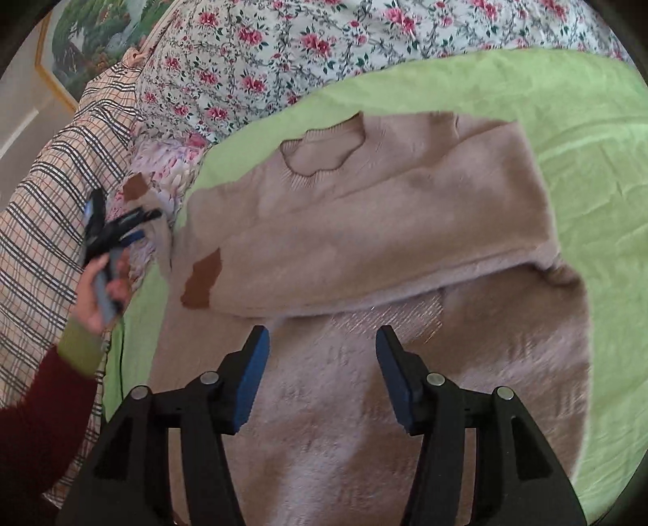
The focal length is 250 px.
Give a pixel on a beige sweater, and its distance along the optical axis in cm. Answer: x=364, y=227, 21 cm
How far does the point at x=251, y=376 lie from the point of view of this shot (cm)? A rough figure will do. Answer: 9 cm
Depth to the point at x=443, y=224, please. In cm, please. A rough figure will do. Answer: 17 cm
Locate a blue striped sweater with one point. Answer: Not in the image
